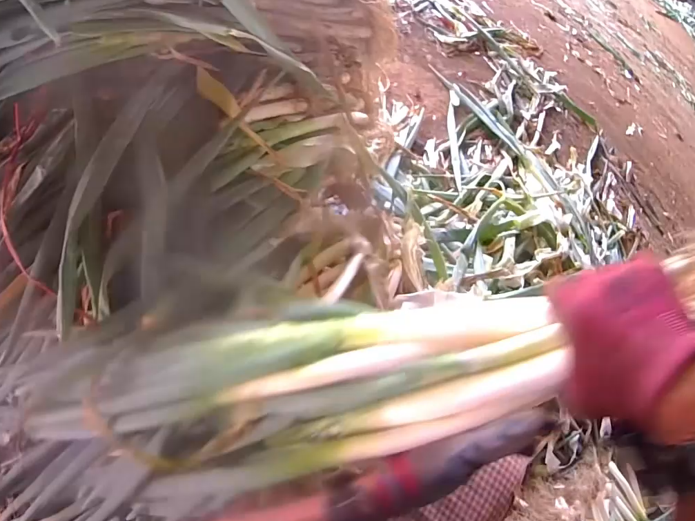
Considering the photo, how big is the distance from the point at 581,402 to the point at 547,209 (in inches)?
38.63

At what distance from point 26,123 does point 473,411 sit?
62.2 centimetres

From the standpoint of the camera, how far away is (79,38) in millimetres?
433

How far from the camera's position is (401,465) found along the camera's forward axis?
0.986 ft

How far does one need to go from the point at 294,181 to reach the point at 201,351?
360 millimetres

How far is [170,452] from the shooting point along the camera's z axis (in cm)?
37.4

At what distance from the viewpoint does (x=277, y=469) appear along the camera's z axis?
34.0 centimetres

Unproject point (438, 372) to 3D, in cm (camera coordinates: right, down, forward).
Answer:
(6.9, 8.3, 30.1)

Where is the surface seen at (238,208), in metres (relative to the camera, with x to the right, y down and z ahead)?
(-0.155, -0.074, 0.588)

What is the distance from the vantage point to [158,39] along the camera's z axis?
0.528 m

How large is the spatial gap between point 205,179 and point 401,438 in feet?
1.343

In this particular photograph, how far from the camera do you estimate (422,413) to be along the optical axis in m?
0.317

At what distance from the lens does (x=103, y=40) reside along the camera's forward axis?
0.455 metres

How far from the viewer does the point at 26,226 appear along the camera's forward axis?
41.3 cm

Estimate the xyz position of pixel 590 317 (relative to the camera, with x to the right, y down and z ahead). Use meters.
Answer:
(0.156, 0.038, 0.235)

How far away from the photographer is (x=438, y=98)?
1.370m

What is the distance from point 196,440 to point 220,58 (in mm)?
519
